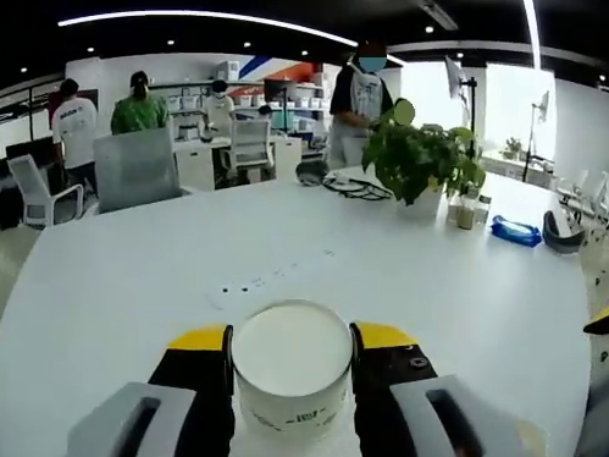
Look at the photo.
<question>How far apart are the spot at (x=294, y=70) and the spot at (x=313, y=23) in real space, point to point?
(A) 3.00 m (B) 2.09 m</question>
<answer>B</answer>
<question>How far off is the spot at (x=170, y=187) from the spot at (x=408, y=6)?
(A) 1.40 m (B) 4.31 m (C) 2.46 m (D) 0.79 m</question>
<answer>B</answer>
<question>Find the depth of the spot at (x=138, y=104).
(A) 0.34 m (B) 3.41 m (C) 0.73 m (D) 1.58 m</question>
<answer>D</answer>
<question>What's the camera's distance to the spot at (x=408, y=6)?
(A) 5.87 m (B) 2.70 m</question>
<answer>B</answer>
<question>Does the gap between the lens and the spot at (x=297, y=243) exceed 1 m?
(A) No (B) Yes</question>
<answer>A</answer>
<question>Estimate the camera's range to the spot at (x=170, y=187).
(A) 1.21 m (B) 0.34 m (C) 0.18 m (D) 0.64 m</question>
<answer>A</answer>
